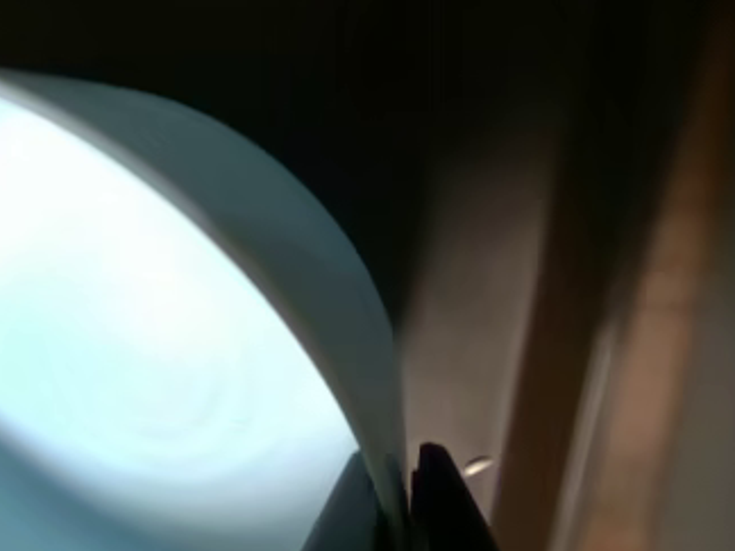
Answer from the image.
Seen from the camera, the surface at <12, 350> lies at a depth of 13 cm.
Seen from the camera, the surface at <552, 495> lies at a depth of 16 cm.
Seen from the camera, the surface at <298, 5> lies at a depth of 13 cm.
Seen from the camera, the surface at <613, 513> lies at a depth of 16 cm.
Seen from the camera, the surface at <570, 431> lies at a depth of 16 cm.
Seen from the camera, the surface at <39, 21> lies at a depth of 13 cm.
